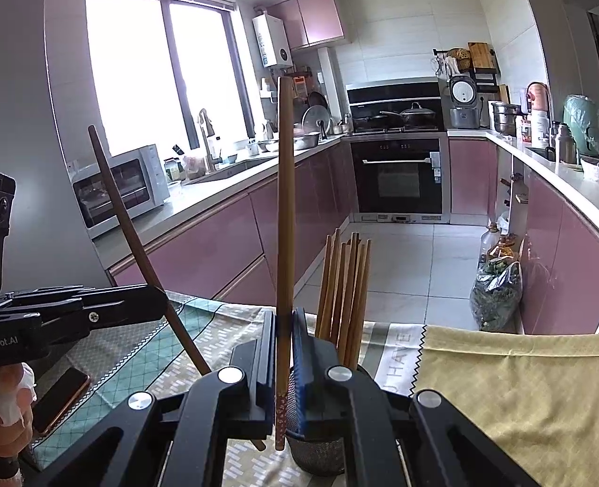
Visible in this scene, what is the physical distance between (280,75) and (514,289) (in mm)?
2568

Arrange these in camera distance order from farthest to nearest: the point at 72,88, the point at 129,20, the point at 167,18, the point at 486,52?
the point at 486,52
the point at 167,18
the point at 129,20
the point at 72,88

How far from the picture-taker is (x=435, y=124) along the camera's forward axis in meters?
2.13

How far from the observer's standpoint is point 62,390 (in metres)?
0.33

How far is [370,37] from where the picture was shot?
2268mm

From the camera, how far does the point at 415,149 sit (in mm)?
2130

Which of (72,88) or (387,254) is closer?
(72,88)

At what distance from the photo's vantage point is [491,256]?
4.415 feet

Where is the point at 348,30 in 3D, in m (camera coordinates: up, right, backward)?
(2.128, 0.532, -2.308)

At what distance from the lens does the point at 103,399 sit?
32.4 cm

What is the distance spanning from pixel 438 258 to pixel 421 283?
12.92 inches

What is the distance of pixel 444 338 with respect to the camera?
1.133 feet

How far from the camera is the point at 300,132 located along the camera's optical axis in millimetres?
2370

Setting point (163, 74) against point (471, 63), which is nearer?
point (163, 74)

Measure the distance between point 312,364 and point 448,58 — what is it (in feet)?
9.59

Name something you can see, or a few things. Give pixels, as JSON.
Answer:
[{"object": "round metal mesh holder", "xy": [317, 455]}, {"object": "lighter bamboo chopstick", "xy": [285, 205]}]

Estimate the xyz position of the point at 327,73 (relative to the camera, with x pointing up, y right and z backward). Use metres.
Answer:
(1.715, 0.303, -2.571)

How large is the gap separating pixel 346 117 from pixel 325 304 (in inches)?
109.36
